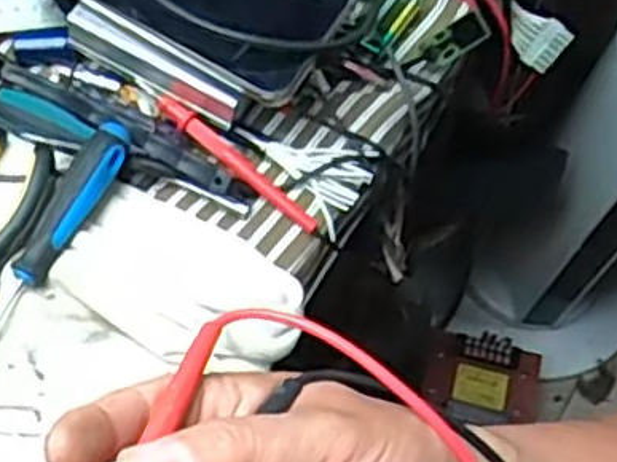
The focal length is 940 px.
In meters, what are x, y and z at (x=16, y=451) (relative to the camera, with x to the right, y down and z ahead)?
(-0.138, 0.104, 0.429)

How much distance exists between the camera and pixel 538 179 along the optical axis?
950 mm

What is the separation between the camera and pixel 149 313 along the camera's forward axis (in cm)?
45.4

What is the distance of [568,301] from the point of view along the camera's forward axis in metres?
1.173

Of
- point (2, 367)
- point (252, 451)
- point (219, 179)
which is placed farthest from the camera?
point (219, 179)

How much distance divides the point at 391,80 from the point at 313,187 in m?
0.084

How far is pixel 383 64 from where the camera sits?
1.820 ft

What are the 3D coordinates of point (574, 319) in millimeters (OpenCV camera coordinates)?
(321, 110, 1182)

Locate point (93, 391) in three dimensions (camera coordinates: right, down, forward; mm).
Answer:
(-103, 76, 441)

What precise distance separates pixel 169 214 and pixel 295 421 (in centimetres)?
25.1

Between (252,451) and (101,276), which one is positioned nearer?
(252,451)

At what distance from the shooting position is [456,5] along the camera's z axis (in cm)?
59.7

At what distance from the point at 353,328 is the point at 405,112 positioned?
527mm

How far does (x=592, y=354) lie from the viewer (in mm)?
1186

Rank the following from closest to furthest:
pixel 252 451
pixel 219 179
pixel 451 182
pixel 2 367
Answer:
pixel 252 451 → pixel 2 367 → pixel 219 179 → pixel 451 182

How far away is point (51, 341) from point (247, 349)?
9.6 cm

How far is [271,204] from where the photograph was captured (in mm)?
506

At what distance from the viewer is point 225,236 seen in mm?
494

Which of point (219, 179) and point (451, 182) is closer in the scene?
point (219, 179)

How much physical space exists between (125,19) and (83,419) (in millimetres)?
299

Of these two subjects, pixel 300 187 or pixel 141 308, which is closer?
pixel 141 308

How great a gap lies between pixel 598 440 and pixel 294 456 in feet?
0.468

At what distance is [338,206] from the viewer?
521 millimetres
